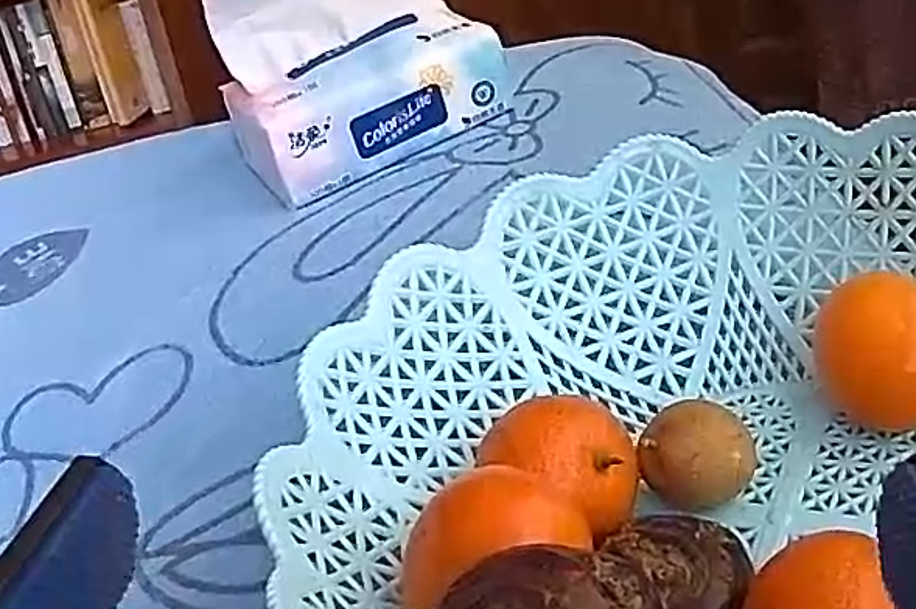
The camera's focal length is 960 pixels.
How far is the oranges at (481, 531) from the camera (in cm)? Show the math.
Physical size ≈ 3.4 cm
Endpoints: (403, 569), (561, 494)
Size in pixels = √((561 − 403)² + (569 − 494)²) = 175 px
Distance from the camera = focal length × physical size ÷ size in pixels = 960 × 3.4 ÷ 175 = 18.7 cm
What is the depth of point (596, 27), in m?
1.35
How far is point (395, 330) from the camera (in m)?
0.25
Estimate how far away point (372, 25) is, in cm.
48.0
